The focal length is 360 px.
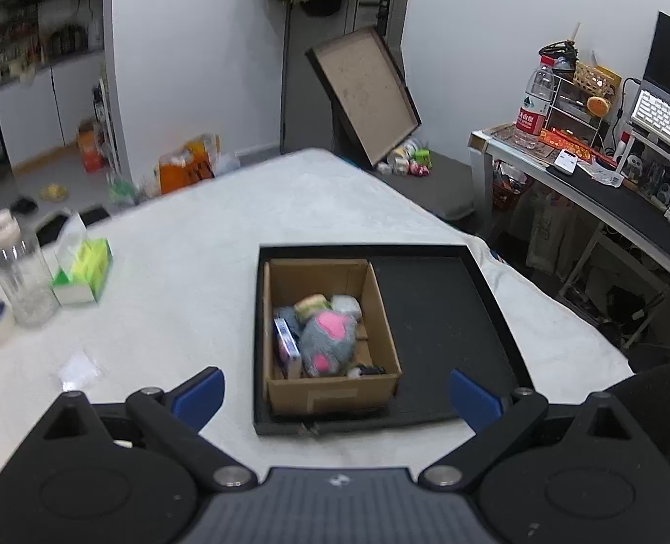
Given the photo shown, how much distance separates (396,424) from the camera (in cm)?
44.1

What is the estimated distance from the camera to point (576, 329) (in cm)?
59.7

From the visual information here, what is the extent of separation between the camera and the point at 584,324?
60.9 centimetres

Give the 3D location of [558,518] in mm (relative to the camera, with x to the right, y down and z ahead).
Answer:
(37, 40, 40)

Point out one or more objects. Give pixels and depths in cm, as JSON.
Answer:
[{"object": "small blue-and-white carton", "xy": [287, 342], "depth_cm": 45.8}, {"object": "small plastic bag", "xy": [79, 373], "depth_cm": 44.8}, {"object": "desk", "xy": [633, 214], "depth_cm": 55.8}, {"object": "shallow black tray", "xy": [440, 320], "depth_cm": 59.8}, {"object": "green tissue box", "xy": [84, 274], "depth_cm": 55.3}, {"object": "open cardboard box", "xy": [328, 393], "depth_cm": 40.2}]

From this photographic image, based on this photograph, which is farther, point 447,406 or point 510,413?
point 447,406

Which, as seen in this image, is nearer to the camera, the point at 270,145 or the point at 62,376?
the point at 62,376

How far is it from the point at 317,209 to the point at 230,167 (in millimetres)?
1061

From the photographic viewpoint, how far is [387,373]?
0.44 meters

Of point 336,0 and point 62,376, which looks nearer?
point 62,376

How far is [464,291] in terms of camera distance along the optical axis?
0.66m

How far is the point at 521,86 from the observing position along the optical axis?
0.95 metres

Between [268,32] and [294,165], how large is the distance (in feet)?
3.83

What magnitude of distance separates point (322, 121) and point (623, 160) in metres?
1.45

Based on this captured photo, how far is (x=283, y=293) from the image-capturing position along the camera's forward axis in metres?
0.55

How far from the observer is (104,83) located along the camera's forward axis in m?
1.38

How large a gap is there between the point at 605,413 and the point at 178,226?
81.8cm

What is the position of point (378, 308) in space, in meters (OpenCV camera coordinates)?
(0.059, 0.050, 0.487)
